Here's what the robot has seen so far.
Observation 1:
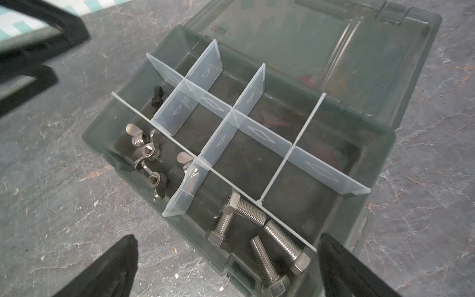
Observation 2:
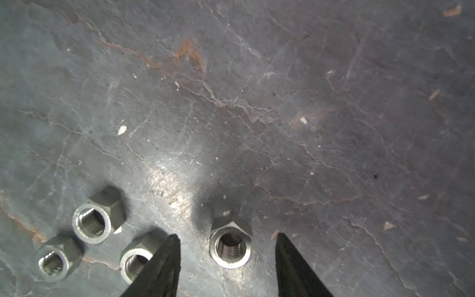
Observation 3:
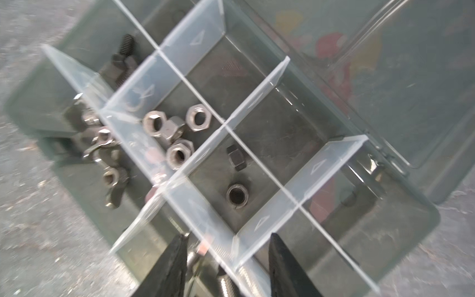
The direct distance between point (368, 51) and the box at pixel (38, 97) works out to 31.7 centimeters.
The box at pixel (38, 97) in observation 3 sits 16.2 centimeters from the camera.
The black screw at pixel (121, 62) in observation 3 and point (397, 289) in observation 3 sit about 32.9 centimeters from each other.
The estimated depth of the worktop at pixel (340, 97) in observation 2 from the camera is 10.6 centimeters.
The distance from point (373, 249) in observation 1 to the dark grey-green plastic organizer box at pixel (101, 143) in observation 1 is 34.2 centimeters.
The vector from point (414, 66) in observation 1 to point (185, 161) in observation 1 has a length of 31.0 centimeters.
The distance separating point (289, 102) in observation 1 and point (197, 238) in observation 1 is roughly 18.9 centimeters.
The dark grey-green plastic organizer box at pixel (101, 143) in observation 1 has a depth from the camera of 24.1 centimeters.
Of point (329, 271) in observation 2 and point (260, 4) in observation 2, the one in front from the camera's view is point (260, 4) in observation 2.
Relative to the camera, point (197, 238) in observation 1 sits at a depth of 19.1 centimeters.
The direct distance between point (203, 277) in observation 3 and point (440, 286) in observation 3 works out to 21.7 centimeters.
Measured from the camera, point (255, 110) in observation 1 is 25.9 centimeters away.
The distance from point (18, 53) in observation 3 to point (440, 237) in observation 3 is 47.6 centimeters.
